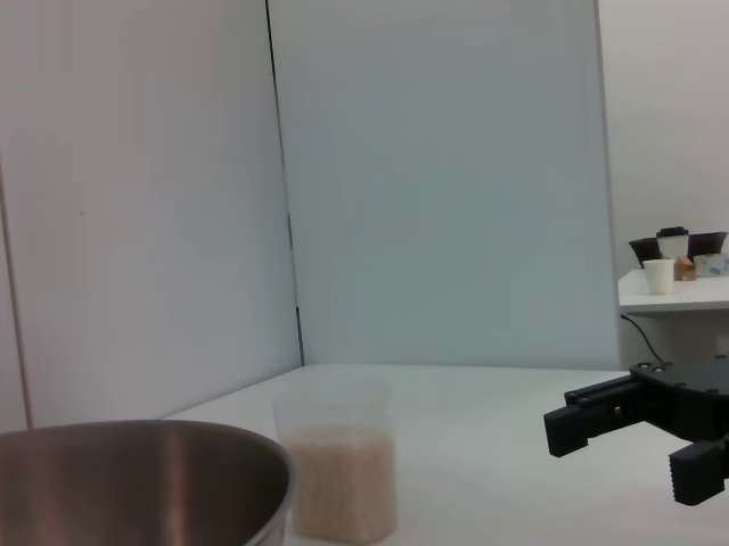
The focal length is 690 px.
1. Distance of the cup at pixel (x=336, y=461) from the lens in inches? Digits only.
14.3
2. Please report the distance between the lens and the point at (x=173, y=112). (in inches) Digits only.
28.5
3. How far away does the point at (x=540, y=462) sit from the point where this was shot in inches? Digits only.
18.2
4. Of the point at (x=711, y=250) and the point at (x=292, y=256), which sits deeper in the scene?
point at (x=711, y=250)
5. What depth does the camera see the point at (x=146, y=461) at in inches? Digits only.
12.6
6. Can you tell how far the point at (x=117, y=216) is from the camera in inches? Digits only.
25.9
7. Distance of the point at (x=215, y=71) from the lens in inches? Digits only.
30.8
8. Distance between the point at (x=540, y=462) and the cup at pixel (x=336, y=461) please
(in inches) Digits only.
6.6
